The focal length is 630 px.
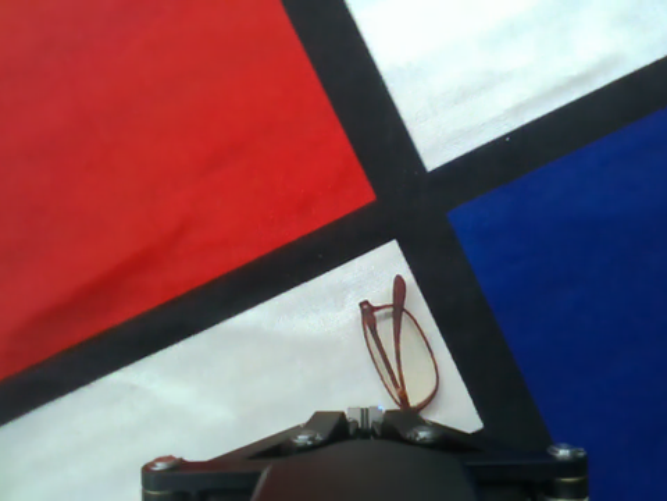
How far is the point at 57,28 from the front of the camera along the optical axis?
11.45 inches

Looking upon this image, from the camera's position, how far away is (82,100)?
0.29m

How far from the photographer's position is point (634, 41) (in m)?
0.28

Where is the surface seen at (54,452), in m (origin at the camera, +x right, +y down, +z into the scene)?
(-0.128, 0.093, 0.301)

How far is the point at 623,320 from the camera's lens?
289 millimetres

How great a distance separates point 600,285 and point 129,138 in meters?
0.23

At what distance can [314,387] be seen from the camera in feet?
0.97

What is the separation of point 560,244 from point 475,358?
0.219 ft

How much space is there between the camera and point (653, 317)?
288 mm

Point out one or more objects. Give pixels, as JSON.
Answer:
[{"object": "glasses", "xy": [398, 355]}]

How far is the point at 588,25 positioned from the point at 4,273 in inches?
11.38

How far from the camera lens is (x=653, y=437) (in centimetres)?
29.1

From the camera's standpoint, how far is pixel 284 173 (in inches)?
11.45

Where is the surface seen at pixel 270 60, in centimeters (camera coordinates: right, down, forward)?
(-2.9, -8.6, 28.8)

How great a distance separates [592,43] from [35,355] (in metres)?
0.29
